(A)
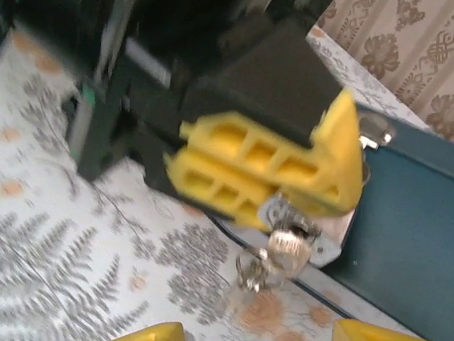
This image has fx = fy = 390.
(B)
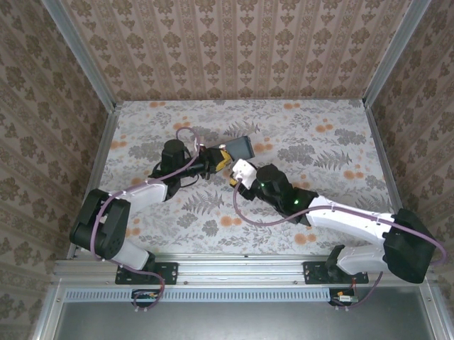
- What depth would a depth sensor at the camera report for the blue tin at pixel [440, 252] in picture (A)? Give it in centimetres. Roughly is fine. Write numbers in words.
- fourteen centimetres
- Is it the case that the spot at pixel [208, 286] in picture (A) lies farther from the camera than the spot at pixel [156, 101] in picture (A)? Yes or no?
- yes
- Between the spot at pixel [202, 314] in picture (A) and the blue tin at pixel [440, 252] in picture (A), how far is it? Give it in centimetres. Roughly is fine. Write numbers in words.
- nineteen centimetres
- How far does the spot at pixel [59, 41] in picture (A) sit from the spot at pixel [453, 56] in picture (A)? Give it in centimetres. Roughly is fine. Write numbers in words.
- fifty-four centimetres
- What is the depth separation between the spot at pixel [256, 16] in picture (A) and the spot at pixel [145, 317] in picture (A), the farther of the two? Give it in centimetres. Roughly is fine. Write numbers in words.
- thirteen centimetres
